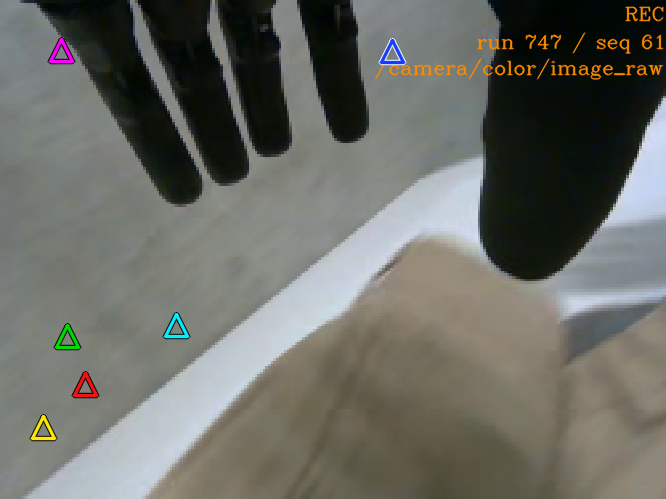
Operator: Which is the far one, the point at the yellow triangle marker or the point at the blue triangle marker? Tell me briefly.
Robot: the point at the blue triangle marker
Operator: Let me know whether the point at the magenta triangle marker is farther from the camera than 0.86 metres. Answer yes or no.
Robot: No
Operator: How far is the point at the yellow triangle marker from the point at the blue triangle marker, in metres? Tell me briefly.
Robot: Looks like 0.837 metres.
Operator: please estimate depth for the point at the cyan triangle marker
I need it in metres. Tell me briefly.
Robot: 0.625 metres, roughly.
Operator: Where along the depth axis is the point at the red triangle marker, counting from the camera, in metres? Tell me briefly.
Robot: It's roughly 0.556 metres from the lens.
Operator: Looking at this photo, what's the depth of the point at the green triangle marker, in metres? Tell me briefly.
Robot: It's roughly 0.550 metres from the lens.
